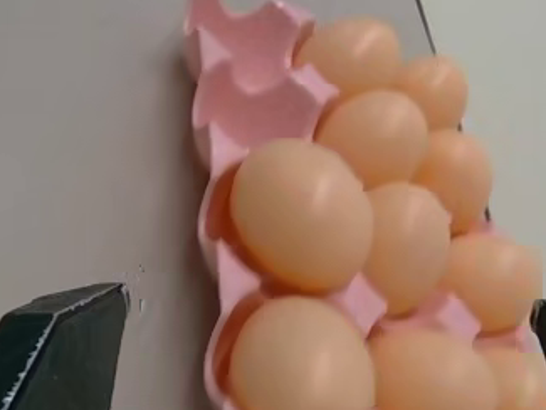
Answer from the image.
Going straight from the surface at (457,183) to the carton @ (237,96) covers 9.0 cm.
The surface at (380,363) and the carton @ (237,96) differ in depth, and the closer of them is the surface at (380,363).
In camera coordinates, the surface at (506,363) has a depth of 21.2 cm.
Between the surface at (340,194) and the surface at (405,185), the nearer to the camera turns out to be the surface at (340,194).
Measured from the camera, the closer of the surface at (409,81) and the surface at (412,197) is the surface at (412,197).
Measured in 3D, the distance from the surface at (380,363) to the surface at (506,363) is 5.1 cm.
